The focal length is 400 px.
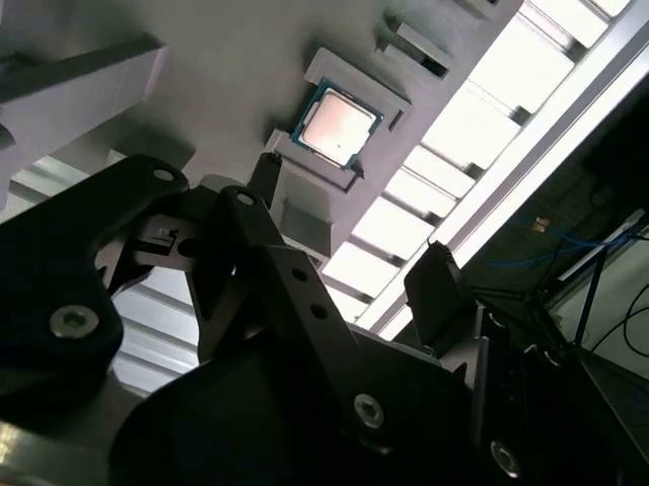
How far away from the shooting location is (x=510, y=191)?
0.254 meters

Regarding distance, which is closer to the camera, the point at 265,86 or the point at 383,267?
the point at 265,86

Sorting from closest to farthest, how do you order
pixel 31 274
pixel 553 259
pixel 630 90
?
pixel 31 274 → pixel 630 90 → pixel 553 259

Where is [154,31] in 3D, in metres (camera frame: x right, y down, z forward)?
(-0.085, -0.106, 0.201)

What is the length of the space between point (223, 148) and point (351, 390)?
196 mm

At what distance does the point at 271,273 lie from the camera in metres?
0.085

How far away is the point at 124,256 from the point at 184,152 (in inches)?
5.90

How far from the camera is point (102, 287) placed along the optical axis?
0.223ft

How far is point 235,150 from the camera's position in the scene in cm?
23.5

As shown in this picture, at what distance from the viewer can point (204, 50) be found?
0.675 ft

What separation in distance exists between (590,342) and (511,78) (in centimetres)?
140.9

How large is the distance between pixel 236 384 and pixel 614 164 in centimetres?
133.0

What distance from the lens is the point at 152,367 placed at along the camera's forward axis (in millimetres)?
350

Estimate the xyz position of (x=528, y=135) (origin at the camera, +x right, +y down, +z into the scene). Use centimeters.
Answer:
(12.1, -6.3, 23.5)

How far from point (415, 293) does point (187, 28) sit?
0.560ft

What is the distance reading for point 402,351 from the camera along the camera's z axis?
0.091 meters

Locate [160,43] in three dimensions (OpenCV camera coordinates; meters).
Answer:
(-0.083, -0.102, 0.204)

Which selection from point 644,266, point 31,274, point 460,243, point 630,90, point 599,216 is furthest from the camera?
point 599,216

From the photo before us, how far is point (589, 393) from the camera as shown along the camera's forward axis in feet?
0.334

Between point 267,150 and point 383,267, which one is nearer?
point 267,150

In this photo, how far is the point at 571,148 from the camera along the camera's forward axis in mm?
238

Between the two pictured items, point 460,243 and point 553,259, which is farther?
point 553,259

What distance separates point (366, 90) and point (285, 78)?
0.143ft
